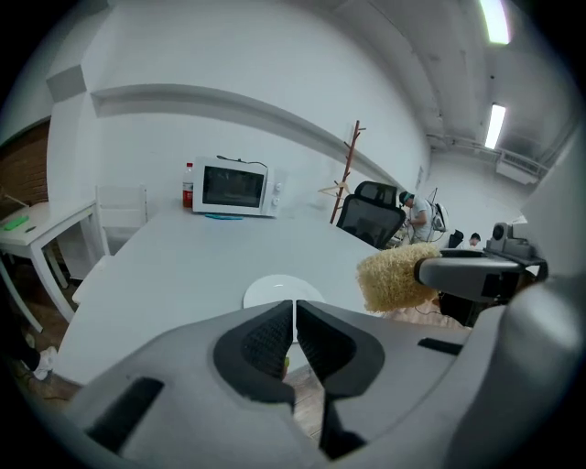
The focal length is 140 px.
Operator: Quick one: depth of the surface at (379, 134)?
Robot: 1283 millimeters
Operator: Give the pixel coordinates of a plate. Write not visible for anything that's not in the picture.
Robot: (283, 291)
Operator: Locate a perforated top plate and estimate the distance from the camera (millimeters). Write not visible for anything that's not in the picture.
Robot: not visible
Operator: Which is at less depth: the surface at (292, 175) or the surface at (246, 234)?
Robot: the surface at (246, 234)
